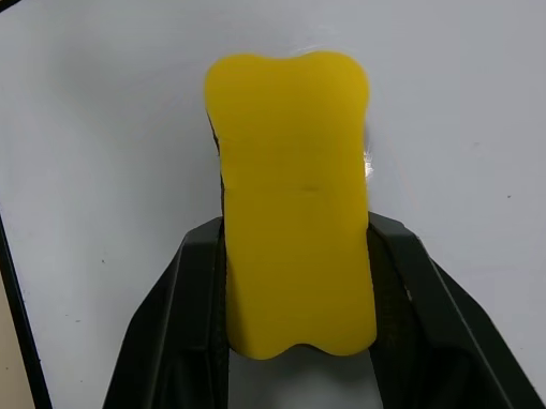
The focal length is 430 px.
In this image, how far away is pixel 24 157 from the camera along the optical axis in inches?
4.75

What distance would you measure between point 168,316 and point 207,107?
0.05m

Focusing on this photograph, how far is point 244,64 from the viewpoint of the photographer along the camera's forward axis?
0.299 ft

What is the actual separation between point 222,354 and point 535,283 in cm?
7.5

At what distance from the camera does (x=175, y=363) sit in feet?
0.20

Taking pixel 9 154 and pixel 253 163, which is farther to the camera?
pixel 9 154

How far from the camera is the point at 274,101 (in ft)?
0.29

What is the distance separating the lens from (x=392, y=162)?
111 millimetres

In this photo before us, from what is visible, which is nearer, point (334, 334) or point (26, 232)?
point (334, 334)

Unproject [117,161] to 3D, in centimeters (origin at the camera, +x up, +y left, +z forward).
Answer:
(1.2, 4.4, 11.6)

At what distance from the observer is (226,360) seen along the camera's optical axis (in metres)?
0.07

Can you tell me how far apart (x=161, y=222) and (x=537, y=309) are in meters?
0.09

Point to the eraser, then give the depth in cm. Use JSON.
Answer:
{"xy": [292, 205], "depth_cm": 8.5}

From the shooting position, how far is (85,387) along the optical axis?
103mm

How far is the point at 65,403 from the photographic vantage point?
0.10 meters

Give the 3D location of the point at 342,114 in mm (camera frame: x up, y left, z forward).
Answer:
(19, -15, 90)
